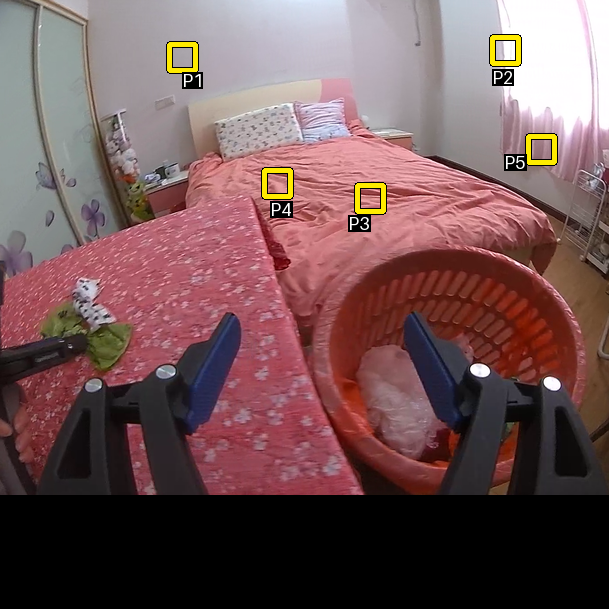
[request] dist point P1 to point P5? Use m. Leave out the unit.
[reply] 3.12
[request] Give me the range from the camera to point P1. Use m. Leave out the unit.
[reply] 1.77
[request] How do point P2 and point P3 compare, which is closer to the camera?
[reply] point P3
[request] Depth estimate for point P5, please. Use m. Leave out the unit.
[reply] 1.50
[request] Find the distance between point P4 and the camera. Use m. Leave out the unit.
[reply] 1.40
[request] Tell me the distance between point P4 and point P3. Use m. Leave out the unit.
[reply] 0.53
